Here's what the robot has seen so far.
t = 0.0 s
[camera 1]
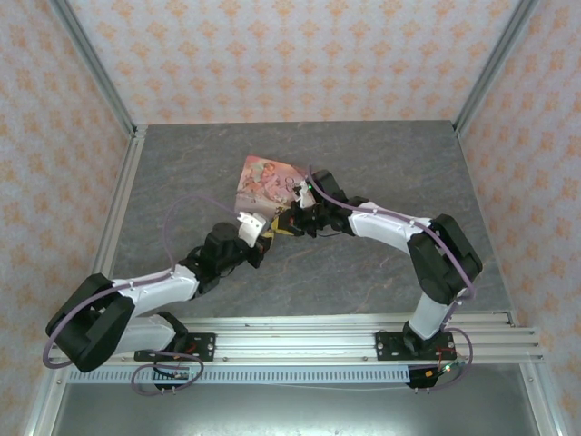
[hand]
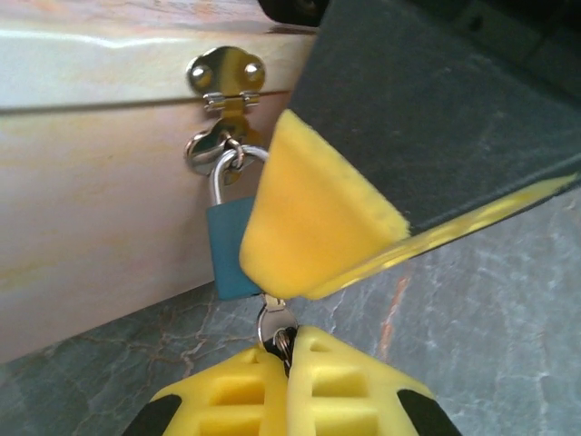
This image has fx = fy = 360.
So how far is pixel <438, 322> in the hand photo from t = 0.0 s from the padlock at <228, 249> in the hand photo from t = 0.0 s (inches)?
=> about 6.4 in
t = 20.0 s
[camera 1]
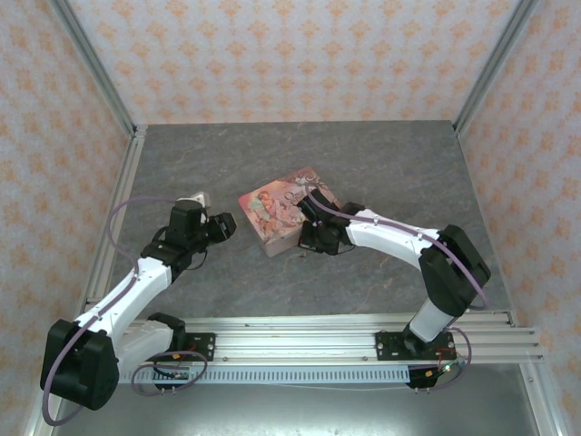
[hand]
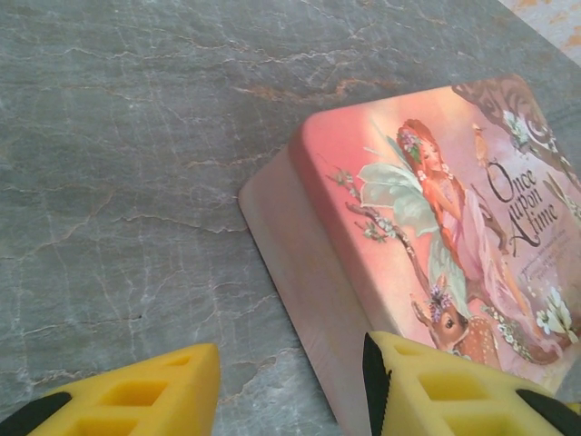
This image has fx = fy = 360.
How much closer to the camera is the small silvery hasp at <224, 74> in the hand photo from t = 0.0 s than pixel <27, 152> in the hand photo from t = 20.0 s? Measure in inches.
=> 3.3 in
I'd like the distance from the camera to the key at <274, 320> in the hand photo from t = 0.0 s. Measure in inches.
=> about 3.4 in
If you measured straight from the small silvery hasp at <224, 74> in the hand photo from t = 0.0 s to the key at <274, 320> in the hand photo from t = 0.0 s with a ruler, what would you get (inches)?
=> about 2.5 in
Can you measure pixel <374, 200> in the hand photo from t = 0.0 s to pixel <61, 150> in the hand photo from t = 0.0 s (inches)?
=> about 2.7 in
